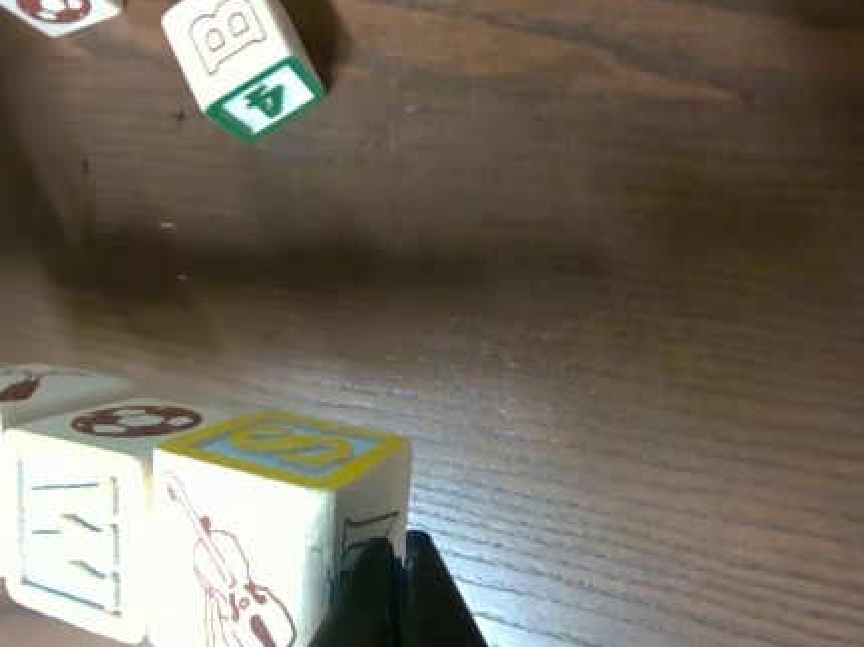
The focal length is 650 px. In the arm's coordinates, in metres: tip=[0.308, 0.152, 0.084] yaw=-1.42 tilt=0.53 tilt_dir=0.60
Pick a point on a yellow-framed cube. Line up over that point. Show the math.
Yellow-framed cube: pixel (254, 535)
Spot straight below the gripper: (462, 487)
Error right in the picture ≈ -0.013 m
Error up in the picture ≈ 0.010 m (as if seen from straight overhead; perspective puts the point's pixel below the landing spot)
Picture right, in the arm's axes = (cos(yaw), sin(yaw)) = (cos(-1.42), sin(-1.42)) = (0.150, -0.989)
Picture up, in the arm's axes = (-sin(yaw), cos(yaw)) = (0.989, 0.150)
Move = error right * picture right + error up * picture up = -0.013 * (0.150, -0.989) + 0.010 * (0.989, 0.150) = (0.008, 0.014) m
New position = tip + move = (0.308, 0.152) + (0.008, 0.014) = (0.316, 0.166) m
Distance to move = sqrt(0.008^2 + 0.014^2) = 0.016 m
Already lined up (within 0.02 m)? 0.016 < 0.02, so yes
